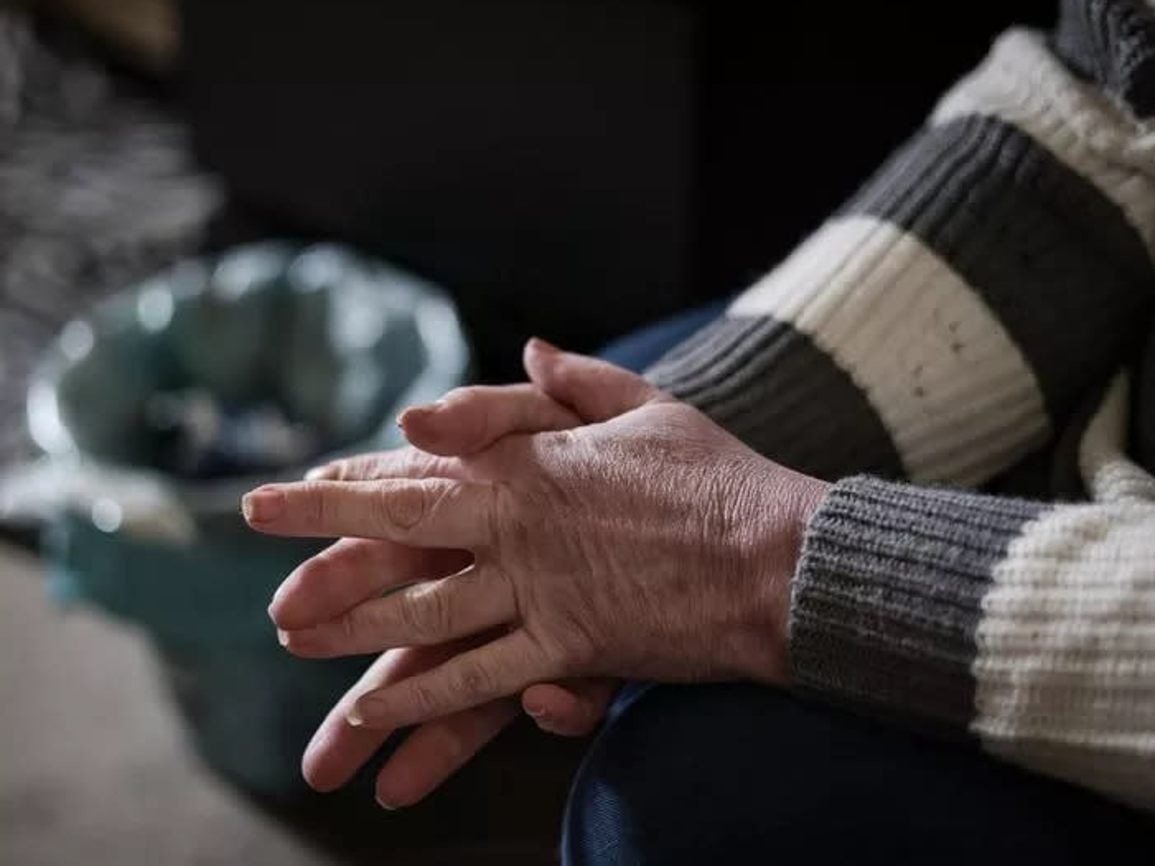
What is the distance between the ribbed cuff @ [898, 596] and point [649, 637], measured point to point? Give it in centimeters. Round it. Number only.
Answer:
11
At what distance from the camera does point [569, 521] appear? Give it in centimeters. Round it. Number only.
Answer:
101
How far is the ribbed cuff @ [898, 596] from where the picture was taken? Give it in centimeters. Round it. Number only.
Answer:
94
